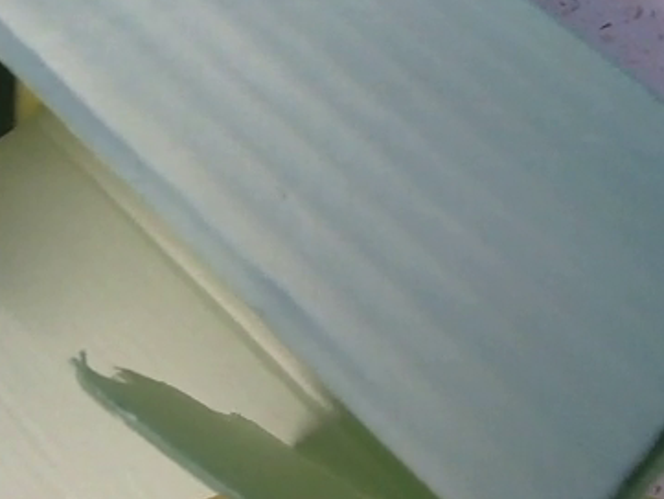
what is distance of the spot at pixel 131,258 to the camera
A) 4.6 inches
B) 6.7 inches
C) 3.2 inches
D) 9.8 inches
B
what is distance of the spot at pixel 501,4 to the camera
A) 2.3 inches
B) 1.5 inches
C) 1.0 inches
A
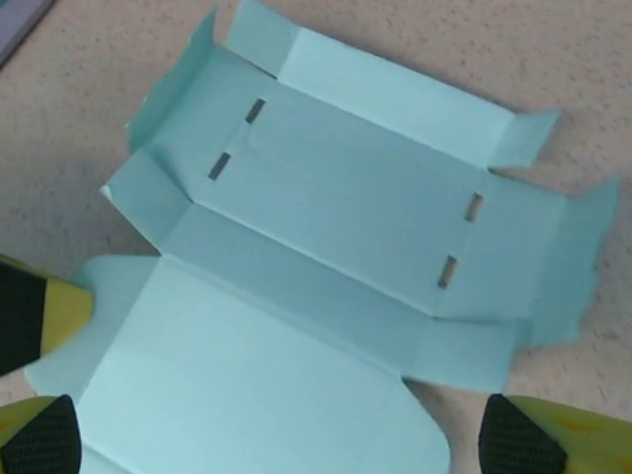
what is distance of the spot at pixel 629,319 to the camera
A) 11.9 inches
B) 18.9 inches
A
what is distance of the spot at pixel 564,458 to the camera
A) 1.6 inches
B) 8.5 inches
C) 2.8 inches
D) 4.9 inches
C
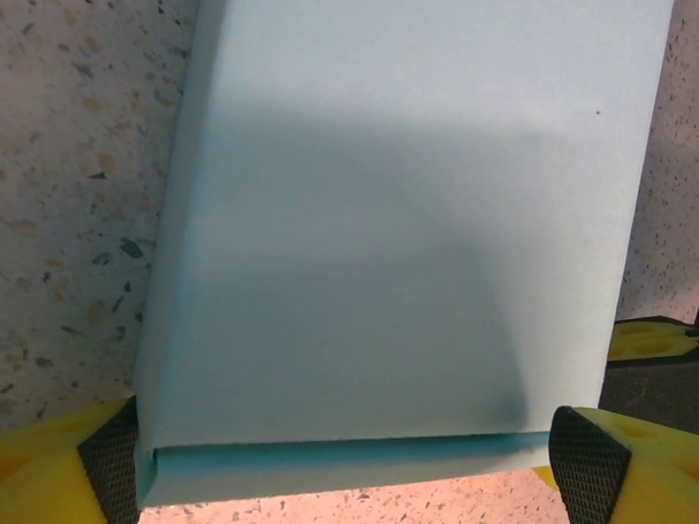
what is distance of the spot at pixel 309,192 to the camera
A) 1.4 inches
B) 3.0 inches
B
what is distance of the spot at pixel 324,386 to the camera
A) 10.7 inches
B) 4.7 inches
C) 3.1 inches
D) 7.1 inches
C
